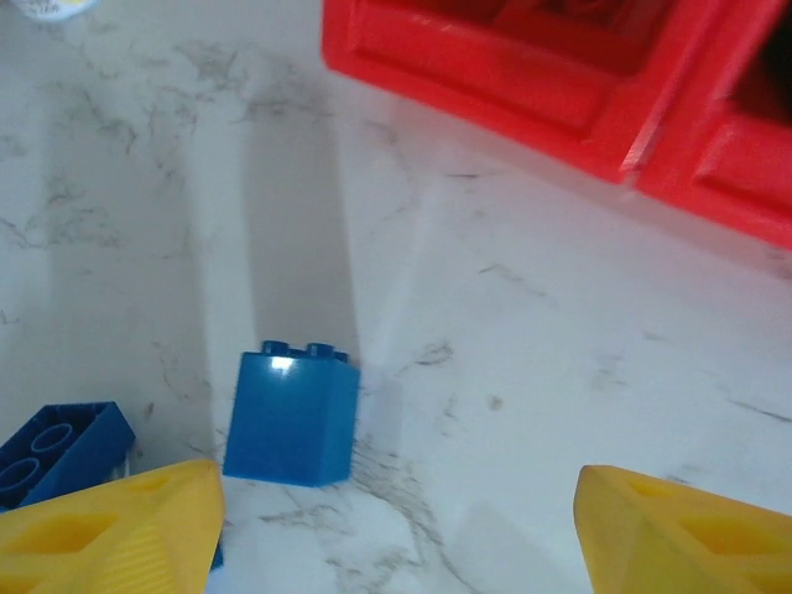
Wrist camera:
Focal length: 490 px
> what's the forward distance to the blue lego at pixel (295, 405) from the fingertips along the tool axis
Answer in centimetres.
5.1 centimetres
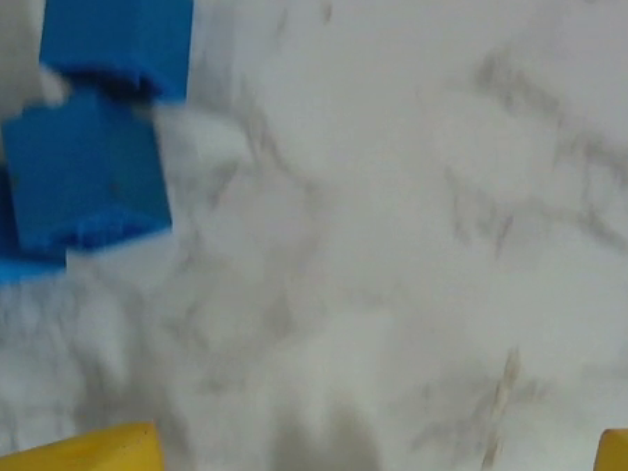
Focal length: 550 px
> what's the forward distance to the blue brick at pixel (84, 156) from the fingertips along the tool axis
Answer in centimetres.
8.1 centimetres
